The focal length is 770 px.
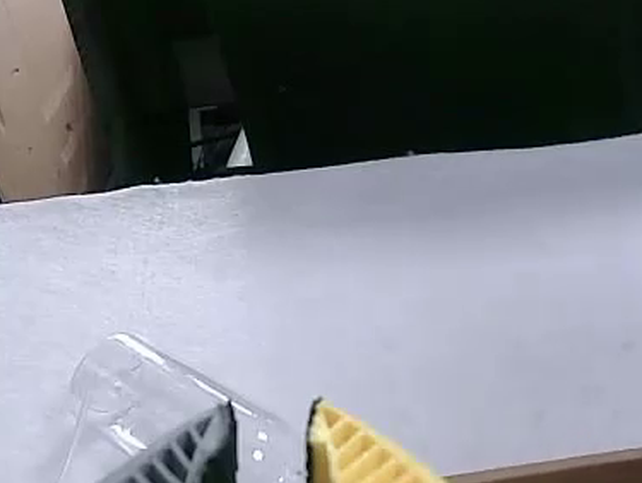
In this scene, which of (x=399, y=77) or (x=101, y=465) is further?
(x=399, y=77)

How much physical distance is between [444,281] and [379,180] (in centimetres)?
10.2

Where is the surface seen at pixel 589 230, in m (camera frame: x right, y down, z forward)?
(0.132, -0.005, 0.386)

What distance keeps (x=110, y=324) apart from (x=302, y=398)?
0.109 m

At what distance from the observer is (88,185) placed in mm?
1162

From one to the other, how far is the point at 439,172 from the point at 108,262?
19.2cm

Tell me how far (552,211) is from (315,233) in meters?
0.122

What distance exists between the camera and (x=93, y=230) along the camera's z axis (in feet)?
1.418

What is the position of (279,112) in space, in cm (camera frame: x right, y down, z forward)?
(-3.1, -9.6, 57.5)

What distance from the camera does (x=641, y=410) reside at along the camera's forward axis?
0.946 feet

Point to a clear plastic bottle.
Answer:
(132, 401)

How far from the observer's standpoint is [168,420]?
12.00 inches

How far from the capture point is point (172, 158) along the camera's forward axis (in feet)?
5.122

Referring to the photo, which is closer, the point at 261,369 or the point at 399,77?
the point at 261,369

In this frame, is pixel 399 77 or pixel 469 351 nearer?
pixel 469 351

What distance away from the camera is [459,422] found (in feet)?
0.957

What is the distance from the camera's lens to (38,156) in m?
1.009

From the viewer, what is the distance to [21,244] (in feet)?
1.408
